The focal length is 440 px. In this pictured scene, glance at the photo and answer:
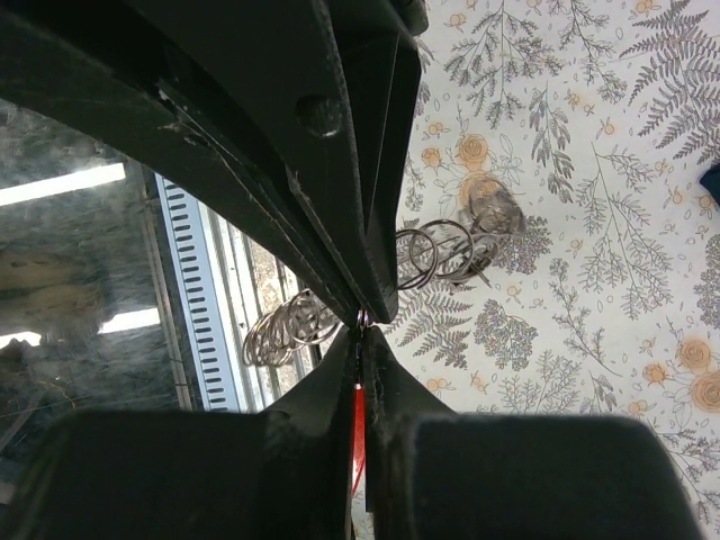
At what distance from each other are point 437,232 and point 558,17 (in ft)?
0.72

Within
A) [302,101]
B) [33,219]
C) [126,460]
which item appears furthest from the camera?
[33,219]

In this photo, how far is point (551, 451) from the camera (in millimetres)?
32

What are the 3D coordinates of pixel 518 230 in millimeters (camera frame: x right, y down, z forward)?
(146, -43, 416)

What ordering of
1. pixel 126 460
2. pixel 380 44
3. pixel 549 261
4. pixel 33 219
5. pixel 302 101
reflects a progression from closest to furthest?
pixel 126 460
pixel 302 101
pixel 380 44
pixel 549 261
pixel 33 219

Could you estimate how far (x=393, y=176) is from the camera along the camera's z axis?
0.13 meters

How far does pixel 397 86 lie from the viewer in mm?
124

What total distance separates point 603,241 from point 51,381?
607 millimetres

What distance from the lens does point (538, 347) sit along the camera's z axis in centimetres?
42.6

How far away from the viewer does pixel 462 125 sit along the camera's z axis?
0.41m

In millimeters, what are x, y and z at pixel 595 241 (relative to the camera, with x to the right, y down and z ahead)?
(216, -32, 409)

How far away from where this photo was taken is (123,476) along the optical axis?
0.101 feet

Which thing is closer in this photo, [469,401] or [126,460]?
[126,460]

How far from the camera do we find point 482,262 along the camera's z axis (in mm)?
424

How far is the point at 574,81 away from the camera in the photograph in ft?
1.30

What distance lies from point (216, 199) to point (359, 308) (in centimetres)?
5.7

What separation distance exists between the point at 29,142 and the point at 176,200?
0.583 ft

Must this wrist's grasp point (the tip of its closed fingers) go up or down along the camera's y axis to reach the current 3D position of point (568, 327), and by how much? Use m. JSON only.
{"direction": "down", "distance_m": 0.032}

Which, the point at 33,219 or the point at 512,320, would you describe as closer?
the point at 512,320

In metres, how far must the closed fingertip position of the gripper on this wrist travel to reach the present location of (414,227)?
0.29

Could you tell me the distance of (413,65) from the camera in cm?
12.2

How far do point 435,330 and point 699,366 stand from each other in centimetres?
24.8

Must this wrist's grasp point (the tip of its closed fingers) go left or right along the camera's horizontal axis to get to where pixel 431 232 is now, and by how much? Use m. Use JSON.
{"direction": "right", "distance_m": 0.066}

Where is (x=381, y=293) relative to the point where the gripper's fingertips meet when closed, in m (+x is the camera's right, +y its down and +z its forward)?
(0.006, -0.014, -0.027)

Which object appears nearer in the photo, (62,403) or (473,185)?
(473,185)

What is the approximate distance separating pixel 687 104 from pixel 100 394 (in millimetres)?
659

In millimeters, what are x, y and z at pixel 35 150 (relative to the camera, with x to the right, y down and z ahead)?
(-354, -135, 469)
